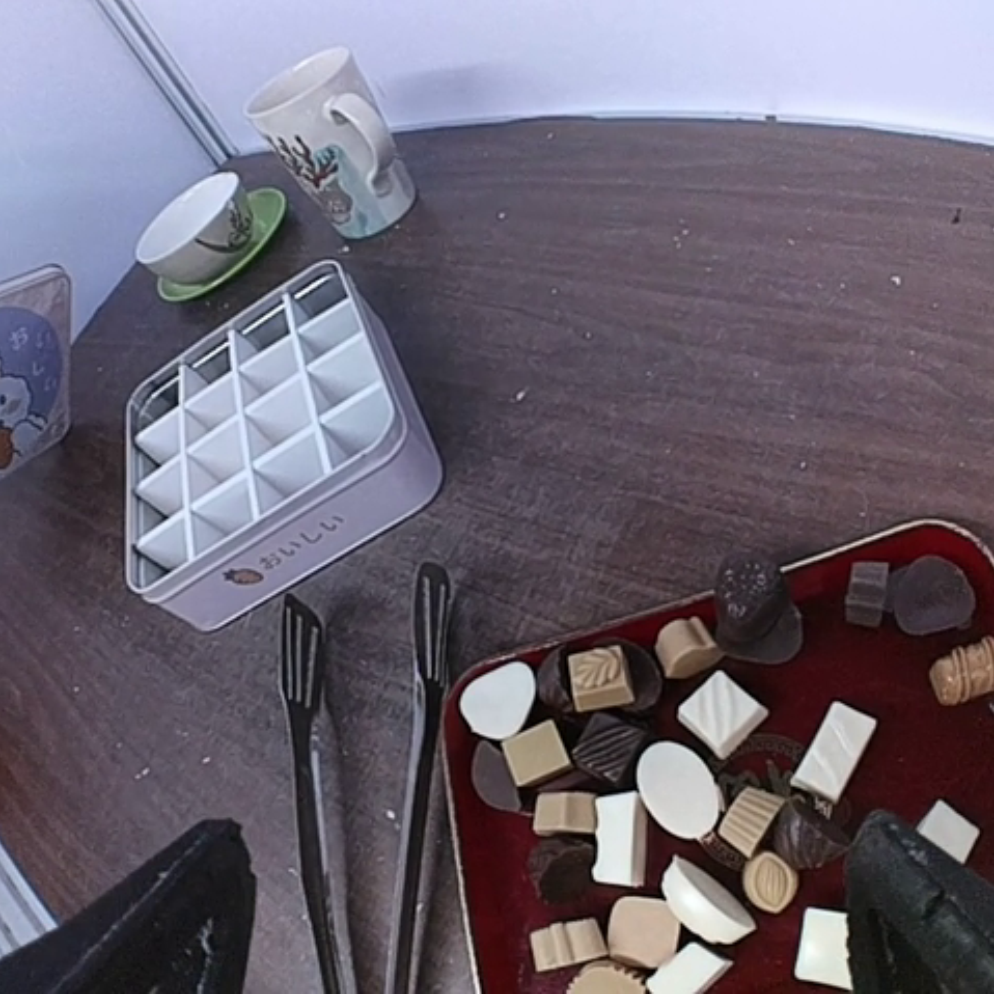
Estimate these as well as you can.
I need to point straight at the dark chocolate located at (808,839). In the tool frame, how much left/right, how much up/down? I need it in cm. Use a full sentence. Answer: It's 9.1 centimeters to the right and 10.6 centimeters down in the gripper's frame.
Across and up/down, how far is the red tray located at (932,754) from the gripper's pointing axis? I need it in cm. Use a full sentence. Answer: The gripper should go 15.1 centimeters to the right and 9.7 centimeters down.
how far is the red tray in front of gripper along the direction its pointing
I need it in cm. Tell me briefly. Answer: About 10.7 centimeters.
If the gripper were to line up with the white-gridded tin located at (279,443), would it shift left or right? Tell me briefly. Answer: Left, no doubt.
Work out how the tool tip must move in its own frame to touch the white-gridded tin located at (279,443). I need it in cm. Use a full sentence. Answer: Shift 14.4 centimeters to the left, 3.7 centimeters down and 28.7 centimeters forward.
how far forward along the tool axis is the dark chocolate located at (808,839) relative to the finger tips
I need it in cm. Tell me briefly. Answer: The dark chocolate located at (808,839): 8.1 centimeters.
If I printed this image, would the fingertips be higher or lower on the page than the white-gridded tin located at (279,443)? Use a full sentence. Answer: In the image, the fingertips appear lower than the white-gridded tin located at (279,443).
